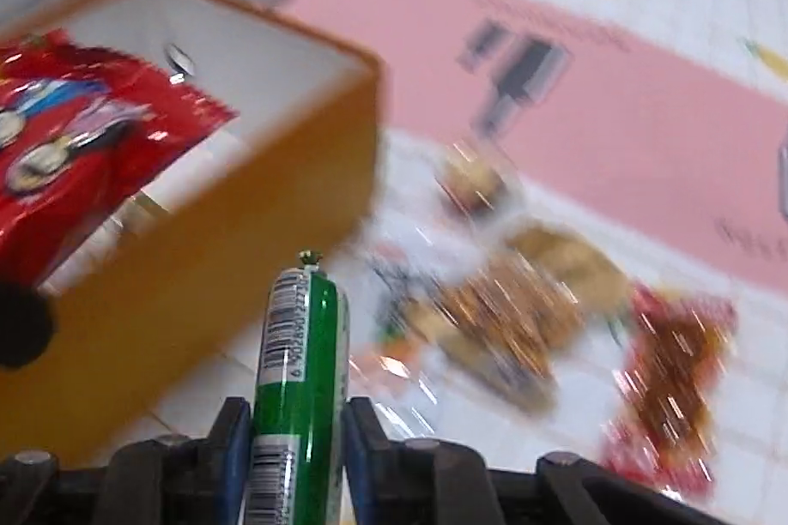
Q: To grasp the small sweet seen at (473, 184), what opening width is needed (centimetres)?
A: approximately 4.3 centimeters
